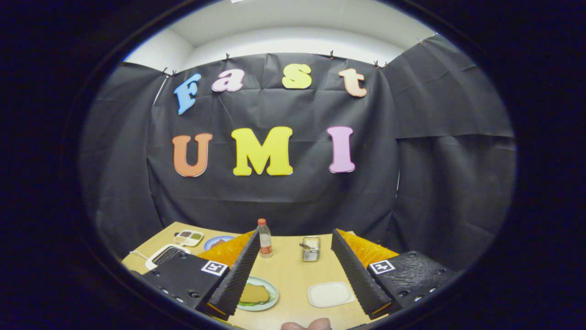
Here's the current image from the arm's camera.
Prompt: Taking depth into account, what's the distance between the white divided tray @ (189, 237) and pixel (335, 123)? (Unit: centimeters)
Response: 115.5 cm

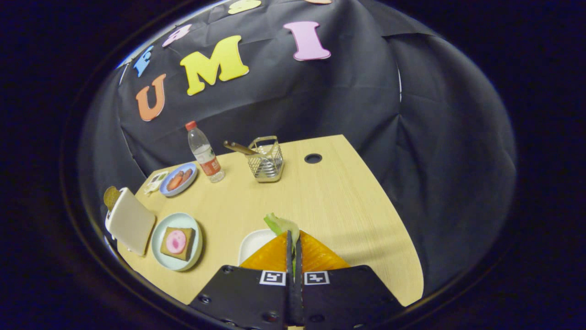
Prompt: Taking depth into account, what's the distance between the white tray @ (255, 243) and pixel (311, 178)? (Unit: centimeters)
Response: 24.0 cm

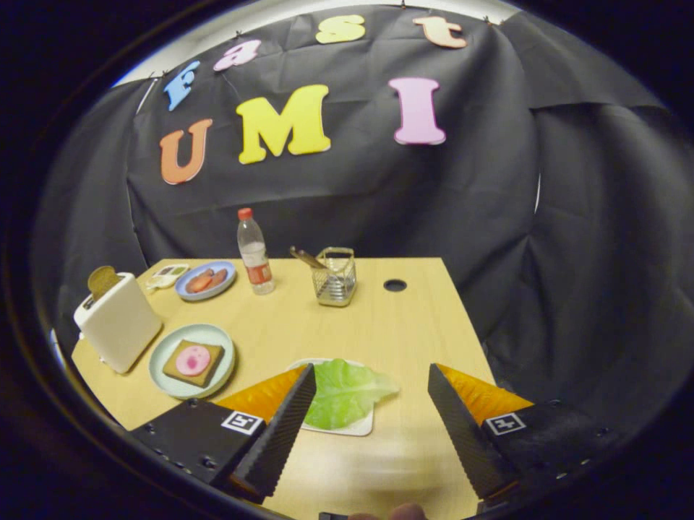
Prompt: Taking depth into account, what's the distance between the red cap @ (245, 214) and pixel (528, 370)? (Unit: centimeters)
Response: 105.9 cm

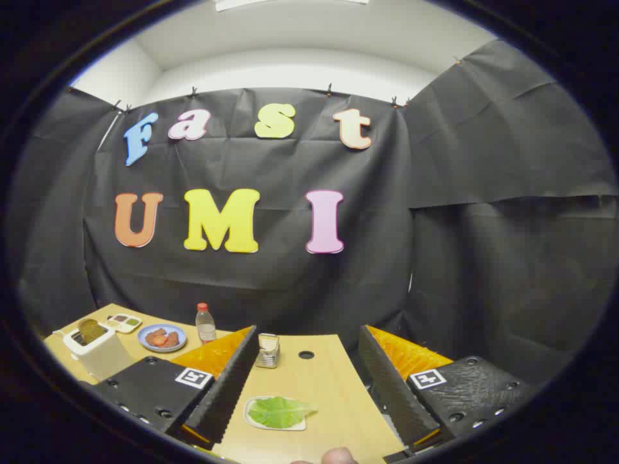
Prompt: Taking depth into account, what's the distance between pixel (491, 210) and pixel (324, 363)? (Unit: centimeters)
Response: 80.9 cm

